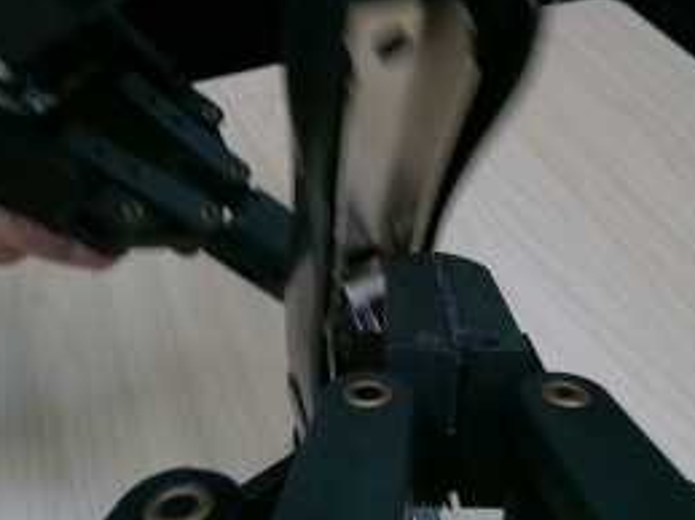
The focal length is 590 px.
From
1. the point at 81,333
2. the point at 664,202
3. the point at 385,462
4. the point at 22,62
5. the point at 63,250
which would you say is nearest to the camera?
the point at 385,462

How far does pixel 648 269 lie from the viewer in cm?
34.5

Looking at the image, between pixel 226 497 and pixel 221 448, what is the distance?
235 millimetres

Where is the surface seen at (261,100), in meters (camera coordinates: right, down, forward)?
(-0.063, -0.119, 0.439)

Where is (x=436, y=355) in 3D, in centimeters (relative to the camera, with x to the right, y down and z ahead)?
(1.3, 1.3, 8.2)

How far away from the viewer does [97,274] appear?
344 mm

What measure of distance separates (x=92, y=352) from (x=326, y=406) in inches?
10.89

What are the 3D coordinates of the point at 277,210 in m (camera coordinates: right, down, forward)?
(-0.022, -0.016, 0.193)

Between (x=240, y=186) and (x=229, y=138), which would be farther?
(x=229, y=138)

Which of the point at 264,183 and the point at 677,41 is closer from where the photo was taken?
the point at 264,183

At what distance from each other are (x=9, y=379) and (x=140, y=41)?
7.93 inches

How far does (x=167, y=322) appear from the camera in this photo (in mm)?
324

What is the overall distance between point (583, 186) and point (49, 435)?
34.6cm

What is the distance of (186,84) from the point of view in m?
0.198

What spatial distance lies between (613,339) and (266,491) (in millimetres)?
294

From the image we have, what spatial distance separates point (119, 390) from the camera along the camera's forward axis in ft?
0.985

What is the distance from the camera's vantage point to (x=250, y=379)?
304 mm

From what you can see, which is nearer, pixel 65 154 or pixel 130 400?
pixel 65 154

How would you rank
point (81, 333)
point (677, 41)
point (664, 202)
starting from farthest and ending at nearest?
point (677, 41) → point (664, 202) → point (81, 333)

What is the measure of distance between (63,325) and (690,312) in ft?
1.156

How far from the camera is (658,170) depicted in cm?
39.6

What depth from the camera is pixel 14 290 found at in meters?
0.337

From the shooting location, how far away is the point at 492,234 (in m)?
0.362
